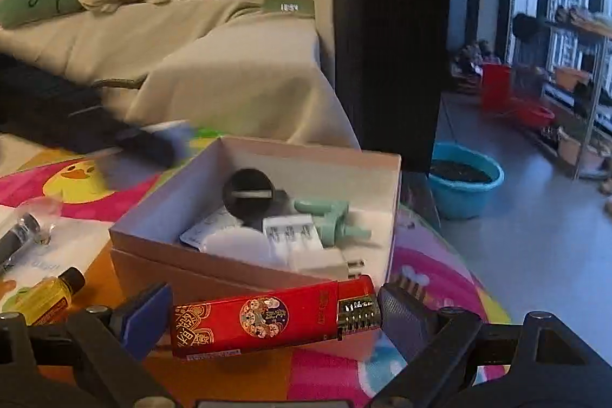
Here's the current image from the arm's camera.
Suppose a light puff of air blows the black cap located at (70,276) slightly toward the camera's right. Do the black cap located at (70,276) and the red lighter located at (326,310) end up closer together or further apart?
closer together
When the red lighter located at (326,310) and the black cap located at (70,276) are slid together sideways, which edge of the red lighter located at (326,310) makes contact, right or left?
left
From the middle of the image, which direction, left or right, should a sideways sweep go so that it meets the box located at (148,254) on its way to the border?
left
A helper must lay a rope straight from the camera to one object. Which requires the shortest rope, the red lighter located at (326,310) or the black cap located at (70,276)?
the red lighter
